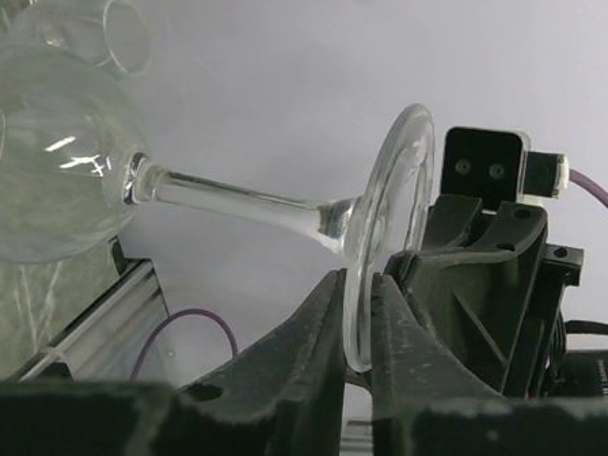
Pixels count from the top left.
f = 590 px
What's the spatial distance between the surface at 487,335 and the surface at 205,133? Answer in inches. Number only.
21.1
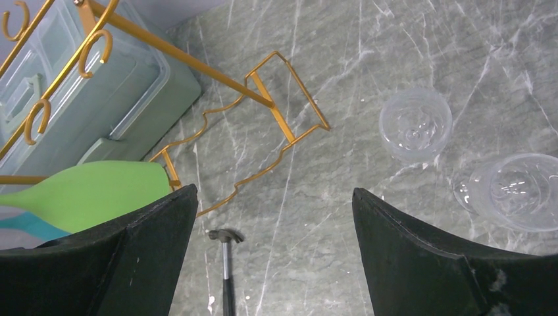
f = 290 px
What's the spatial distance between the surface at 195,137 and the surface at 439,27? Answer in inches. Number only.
18.2
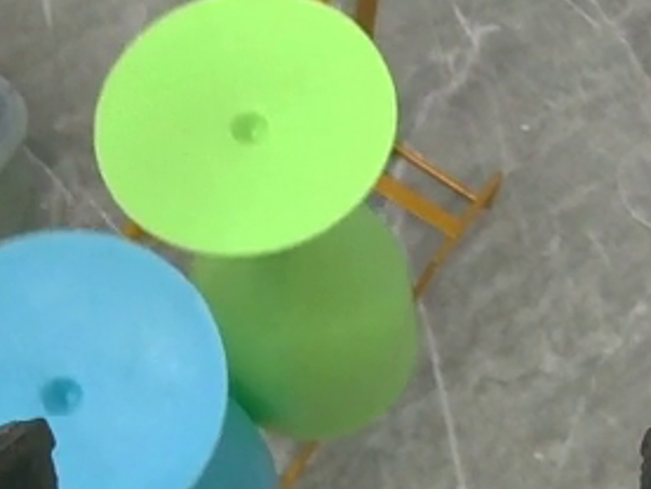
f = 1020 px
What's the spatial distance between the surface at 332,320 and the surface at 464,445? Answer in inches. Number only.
11.1
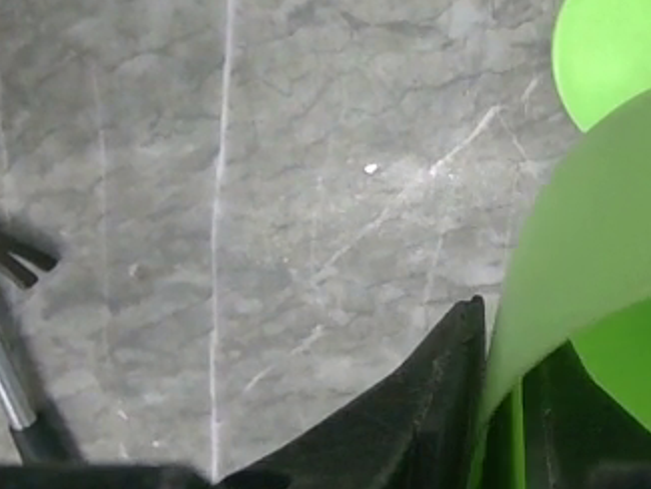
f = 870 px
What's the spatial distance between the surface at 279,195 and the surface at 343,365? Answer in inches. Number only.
2.7
